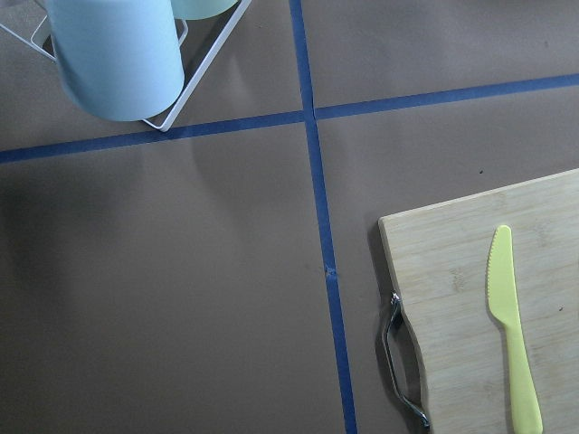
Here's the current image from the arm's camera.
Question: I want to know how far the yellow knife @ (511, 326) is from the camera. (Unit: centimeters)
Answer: 33.6 centimeters

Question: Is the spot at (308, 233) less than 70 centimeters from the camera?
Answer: yes

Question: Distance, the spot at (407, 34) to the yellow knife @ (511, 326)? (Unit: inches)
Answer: 9.9 inches

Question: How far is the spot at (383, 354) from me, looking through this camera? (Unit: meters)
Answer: 0.349 meters

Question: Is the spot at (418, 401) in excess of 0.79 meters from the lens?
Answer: no

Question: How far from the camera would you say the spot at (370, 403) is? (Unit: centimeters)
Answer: 34.9 centimeters

